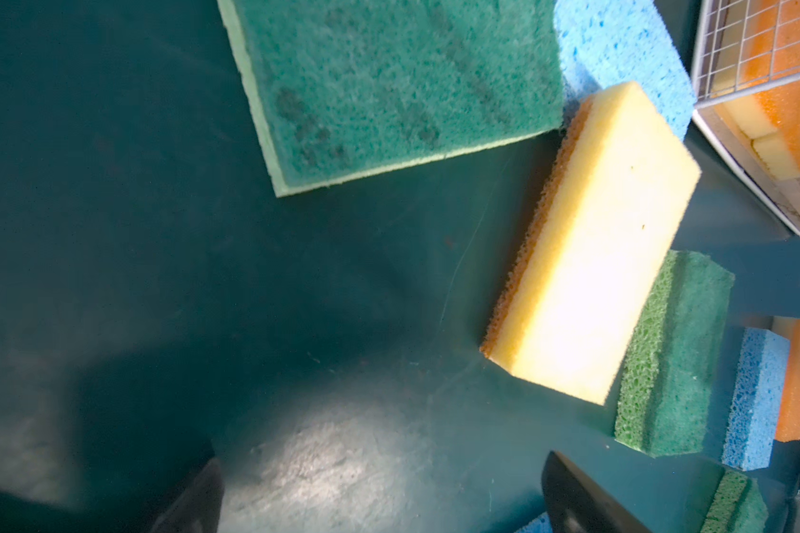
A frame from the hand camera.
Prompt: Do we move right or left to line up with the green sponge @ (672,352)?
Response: The green sponge @ (672,352)? right.

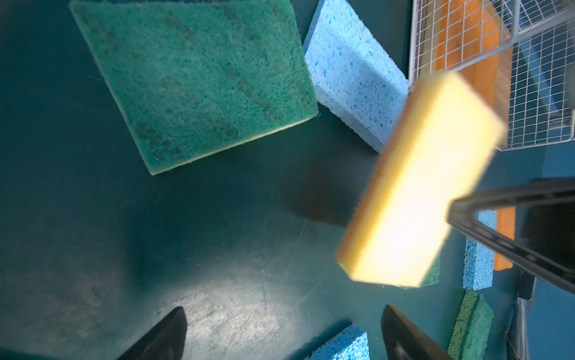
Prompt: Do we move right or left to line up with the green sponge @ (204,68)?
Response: The green sponge @ (204,68)? left.

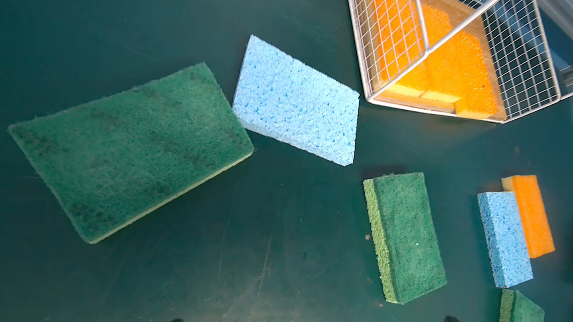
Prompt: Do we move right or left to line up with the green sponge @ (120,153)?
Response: The green sponge @ (120,153)? left.

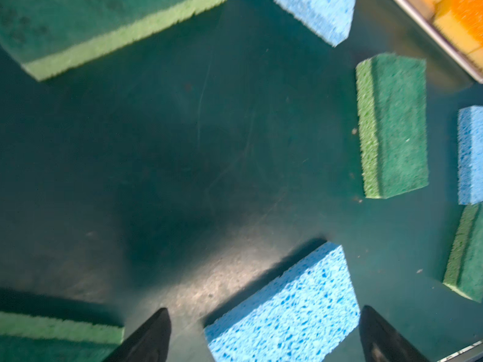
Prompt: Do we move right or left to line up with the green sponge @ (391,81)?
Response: The green sponge @ (391,81)? right.

